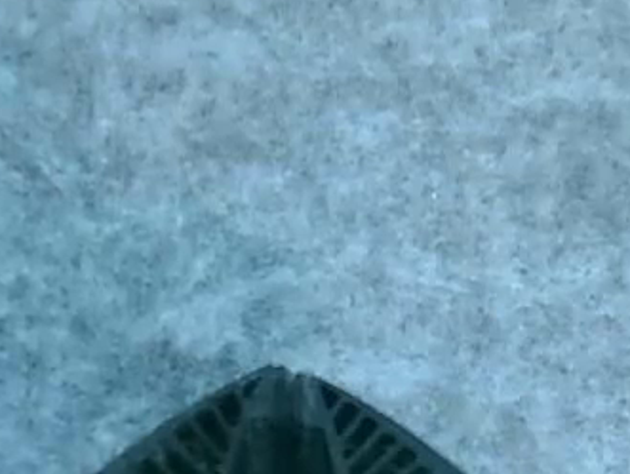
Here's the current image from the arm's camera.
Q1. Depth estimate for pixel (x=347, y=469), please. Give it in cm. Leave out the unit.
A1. 10.3

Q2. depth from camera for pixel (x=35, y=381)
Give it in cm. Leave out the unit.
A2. 13.6

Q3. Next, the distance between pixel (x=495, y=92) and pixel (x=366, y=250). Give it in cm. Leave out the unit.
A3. 3.4

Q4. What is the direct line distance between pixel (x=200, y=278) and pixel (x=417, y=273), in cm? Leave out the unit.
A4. 3.5

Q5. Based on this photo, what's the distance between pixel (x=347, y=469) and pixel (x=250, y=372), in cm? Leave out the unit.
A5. 3.6

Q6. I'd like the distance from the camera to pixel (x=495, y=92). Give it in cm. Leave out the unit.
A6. 14.3

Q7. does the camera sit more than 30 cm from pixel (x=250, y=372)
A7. No

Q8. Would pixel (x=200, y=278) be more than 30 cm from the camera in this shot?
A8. No

